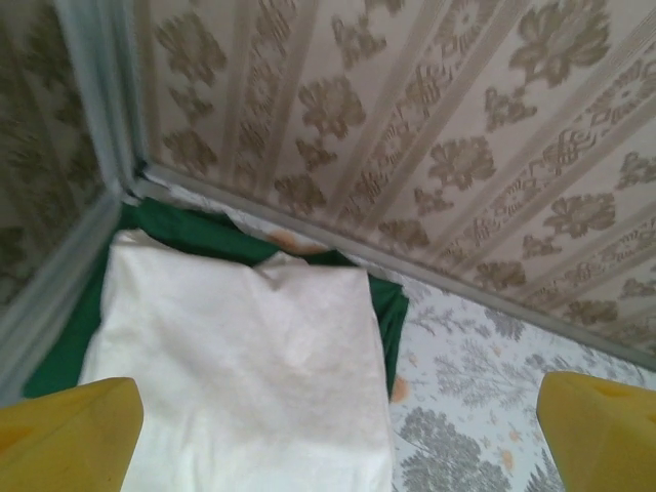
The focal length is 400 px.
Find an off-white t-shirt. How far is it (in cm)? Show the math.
Position in the image: (246, 359)
Edges: (85, 361), (382, 361)
Span in the image = 382 − 85 = 297 px
True span ≈ 25.5 cm
Depth = focal length × true span / span in the image = 400 × 25.5 / 297 = 34.3 cm
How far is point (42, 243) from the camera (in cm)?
41.5
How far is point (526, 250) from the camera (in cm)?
47.7
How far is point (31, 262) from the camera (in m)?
0.407
